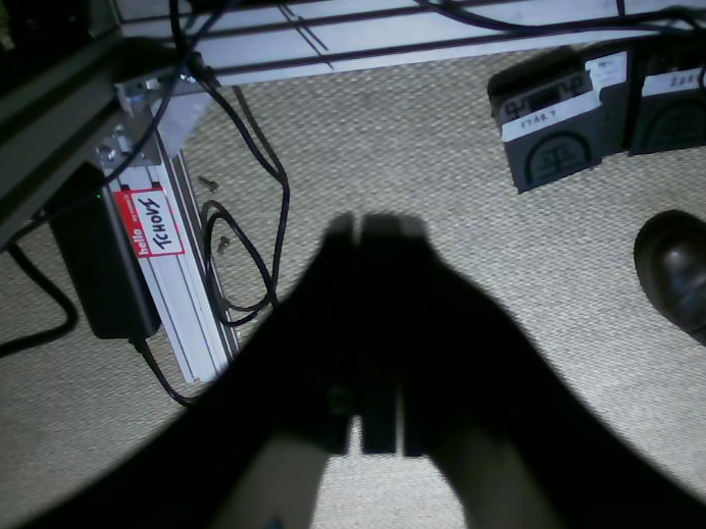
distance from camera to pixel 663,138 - 20.9 inches
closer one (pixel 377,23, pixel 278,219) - Pixel 377,23
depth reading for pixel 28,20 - 16.5 inches
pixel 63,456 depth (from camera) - 41.6 inches
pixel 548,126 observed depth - 21.6 inches
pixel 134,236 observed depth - 23.3 inches
